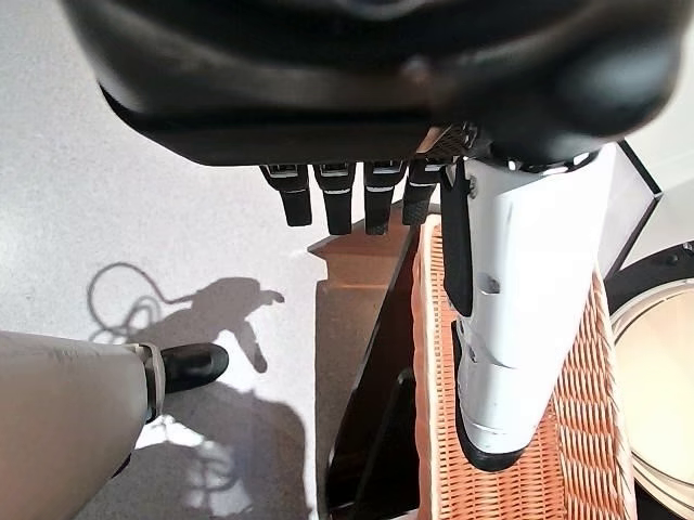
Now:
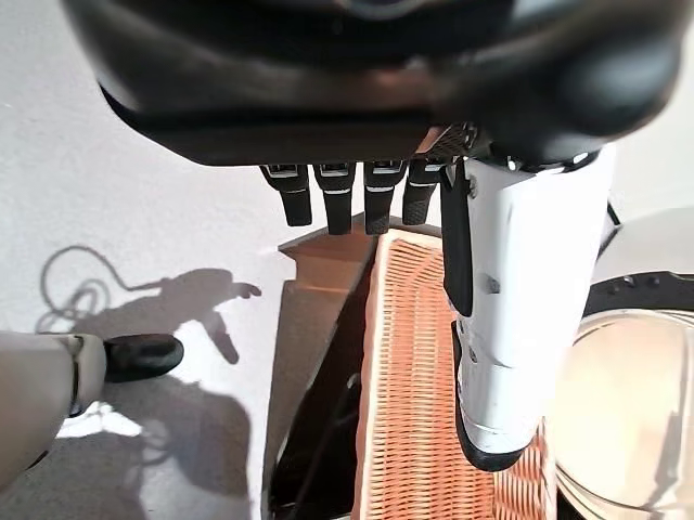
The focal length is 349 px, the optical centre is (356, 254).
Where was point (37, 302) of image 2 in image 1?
[86, 322]
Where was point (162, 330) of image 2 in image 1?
[204, 340]
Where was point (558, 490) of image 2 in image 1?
[634, 477]
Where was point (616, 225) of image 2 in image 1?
[656, 194]
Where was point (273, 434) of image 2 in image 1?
[323, 436]
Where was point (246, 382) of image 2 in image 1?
[290, 385]
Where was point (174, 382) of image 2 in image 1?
[222, 390]
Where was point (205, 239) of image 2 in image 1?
[237, 247]
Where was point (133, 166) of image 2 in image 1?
[162, 181]
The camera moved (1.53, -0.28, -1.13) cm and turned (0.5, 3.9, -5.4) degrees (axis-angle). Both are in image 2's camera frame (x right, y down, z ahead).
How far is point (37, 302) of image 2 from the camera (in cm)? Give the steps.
In image 1: (86, 322)
Lens distortion: small
With the camera's turn undone = (86, 322) rotated by (-0.5, -3.9, 5.4) degrees = (40, 301)
Parallax in x = 40 − 37 = 3 px, too small to triangulate
Estimated depth ≈ 47.2 cm
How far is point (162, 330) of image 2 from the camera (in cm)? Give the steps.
In image 1: (204, 340)
Lens distortion: small
With the camera's turn undone = (204, 340) rotated by (-0.5, -3.9, 5.4) degrees = (167, 330)
Parallax in x = 167 − 162 = 5 px, too small to triangulate
Estimated depth ≈ 53.5 cm
